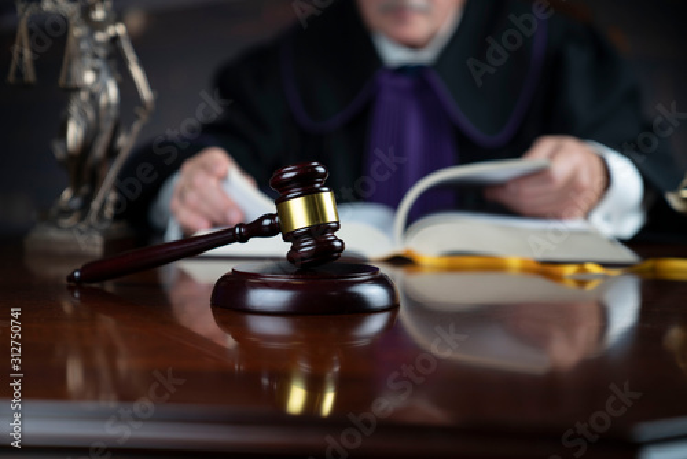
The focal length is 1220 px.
Operator: Measure the straight-line distance from the open book seen at (443, 226) to the gavel seen at (290, 220). Measure in centimeters. Reply in plain English.
Robot: The vector from the open book seen at (443, 226) to the gavel seen at (290, 220) has a length of 31.9 cm.
Operator: What's the range from the camera to pixel (304, 234) (centimeters)? Reply in plain English.
Robot: Pixel (304, 234) has a depth from the camera of 70.0 cm.
Operator: Quick one: depth of the gavel seen at (290, 220) (centimeters)? Reply in plain English.
Robot: The range from the camera to the gavel seen at (290, 220) is 70.4 cm.
Operator: What is the depth value of the wooden sound block seen at (305, 289) (centimeters)? Reply in plain English.
Robot: Relative to the camera, the wooden sound block seen at (305, 289) sits at a depth of 69.4 cm.
Operator: Given the gavel handle seen at (172, 252) and the open book seen at (443, 226), return the one farther from the camera. Reply in plain English.
Robot: Of the gavel handle seen at (172, 252) and the open book seen at (443, 226), the one with the larger depth is the open book.
